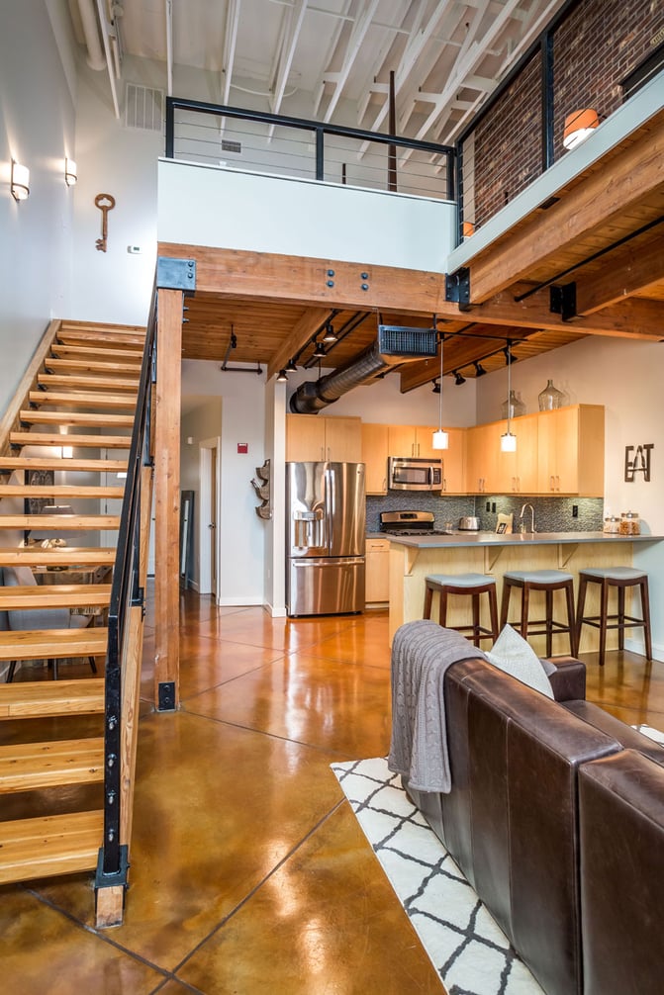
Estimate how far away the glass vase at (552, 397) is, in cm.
594.1
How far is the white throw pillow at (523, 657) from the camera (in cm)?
221.3
